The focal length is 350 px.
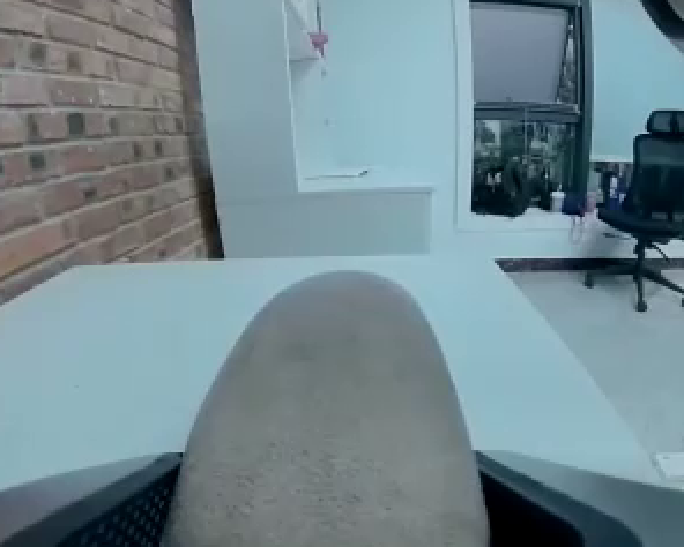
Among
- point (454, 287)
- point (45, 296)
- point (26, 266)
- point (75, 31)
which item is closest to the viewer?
point (454, 287)

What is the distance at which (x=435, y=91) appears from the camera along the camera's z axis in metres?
1.918

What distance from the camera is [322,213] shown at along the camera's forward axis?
927 millimetres

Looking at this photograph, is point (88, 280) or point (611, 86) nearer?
point (88, 280)

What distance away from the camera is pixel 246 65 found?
796mm

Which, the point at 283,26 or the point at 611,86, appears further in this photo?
the point at 611,86

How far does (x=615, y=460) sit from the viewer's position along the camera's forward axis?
12.6 centimetres

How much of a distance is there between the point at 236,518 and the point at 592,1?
3.281m

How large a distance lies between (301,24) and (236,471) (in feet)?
3.923

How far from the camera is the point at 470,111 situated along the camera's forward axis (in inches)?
77.19

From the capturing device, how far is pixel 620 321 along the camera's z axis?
1.575 meters

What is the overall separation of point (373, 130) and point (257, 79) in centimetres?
130.0

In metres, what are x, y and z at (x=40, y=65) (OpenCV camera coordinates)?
(-0.468, -0.332, 0.395)

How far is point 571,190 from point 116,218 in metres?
2.823

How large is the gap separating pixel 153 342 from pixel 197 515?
0.215m

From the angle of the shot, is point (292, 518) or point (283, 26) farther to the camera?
point (283, 26)

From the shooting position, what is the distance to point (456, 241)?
7.326 ft

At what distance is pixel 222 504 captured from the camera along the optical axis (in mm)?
76

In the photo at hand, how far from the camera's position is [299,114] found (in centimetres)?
147.5

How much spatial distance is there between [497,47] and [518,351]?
2.641 meters

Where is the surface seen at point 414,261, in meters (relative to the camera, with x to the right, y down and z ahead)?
(0.083, -0.013, 0.391)

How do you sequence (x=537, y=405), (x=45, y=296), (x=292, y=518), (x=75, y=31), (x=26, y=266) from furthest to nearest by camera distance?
(x=75, y=31)
(x=26, y=266)
(x=45, y=296)
(x=537, y=405)
(x=292, y=518)

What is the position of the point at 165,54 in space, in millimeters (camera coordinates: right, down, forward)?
(-445, -564, 749)
